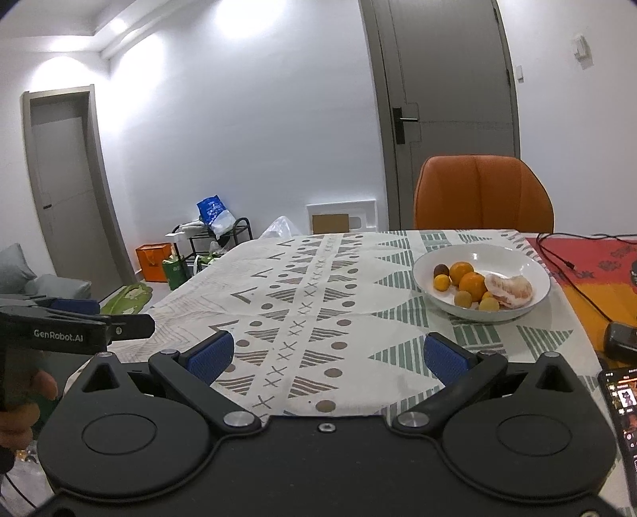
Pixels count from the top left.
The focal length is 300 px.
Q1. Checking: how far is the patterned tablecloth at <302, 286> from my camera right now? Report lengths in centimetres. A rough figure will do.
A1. 48 centimetres

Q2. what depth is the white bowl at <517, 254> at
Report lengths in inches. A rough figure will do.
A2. 16 inches

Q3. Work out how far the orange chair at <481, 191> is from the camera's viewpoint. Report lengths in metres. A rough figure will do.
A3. 0.84 metres

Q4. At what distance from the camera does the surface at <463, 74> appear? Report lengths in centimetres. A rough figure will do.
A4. 139 centimetres

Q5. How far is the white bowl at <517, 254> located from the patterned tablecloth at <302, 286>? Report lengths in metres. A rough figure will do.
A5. 0.36 metres

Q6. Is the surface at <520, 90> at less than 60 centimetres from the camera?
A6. no

